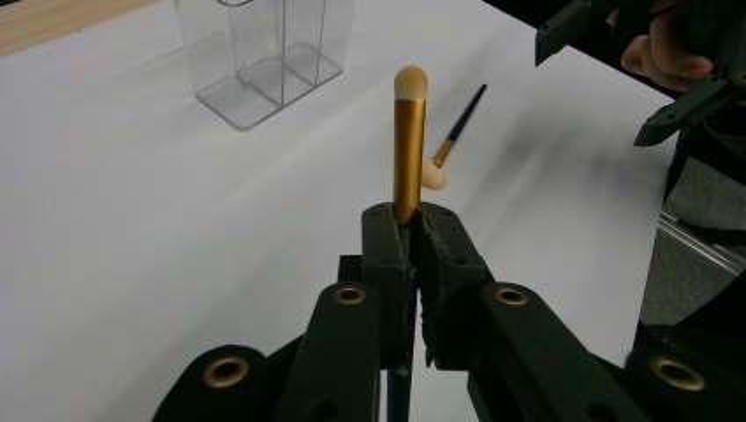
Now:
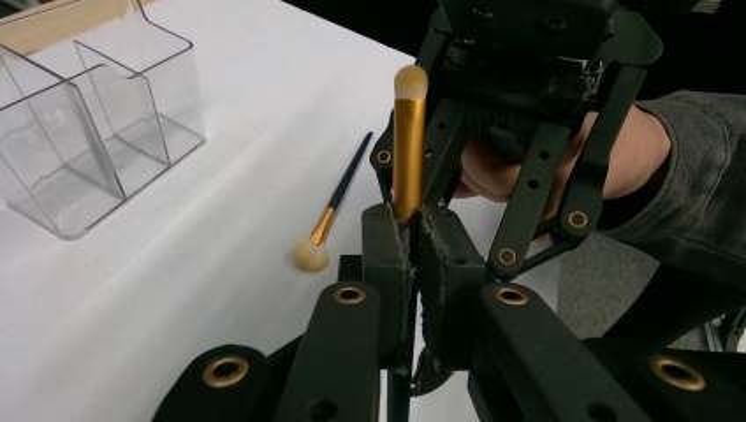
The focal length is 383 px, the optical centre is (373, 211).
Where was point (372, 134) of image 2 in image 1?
[486, 86]
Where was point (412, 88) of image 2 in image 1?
moved
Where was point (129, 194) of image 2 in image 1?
[285, 103]
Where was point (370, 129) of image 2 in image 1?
[486, 81]
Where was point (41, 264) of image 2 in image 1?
[222, 145]
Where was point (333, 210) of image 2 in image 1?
[452, 142]
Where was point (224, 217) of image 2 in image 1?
[359, 134]
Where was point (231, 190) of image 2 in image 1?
[364, 114]
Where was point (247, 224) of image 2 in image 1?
[377, 142]
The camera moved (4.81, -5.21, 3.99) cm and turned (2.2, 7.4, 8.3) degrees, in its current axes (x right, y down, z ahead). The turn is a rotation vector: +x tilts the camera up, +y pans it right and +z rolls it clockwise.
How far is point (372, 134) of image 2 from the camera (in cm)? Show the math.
In image 1: (486, 86)
Lens distortion: small
With the camera's turn undone = (486, 86) rotated by (-2.2, -7.4, -8.3) degrees = (416, 94)
Parallax in x = 416 - 372 = 44 px
Pixels from centre = 416 - 373 = 43 px
Depth = (focal length * move right - pixels from centre * move ahead) / parallax = (383 * 4.81 - 43 * 3.99) / 44 = (1842.23 - 171.57) / 44 = 1670.66 / 44 = 38.0 cm
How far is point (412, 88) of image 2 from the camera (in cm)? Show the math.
In image 1: it moved, so can't triangulate
Depth by eye ≈ 8.5 cm
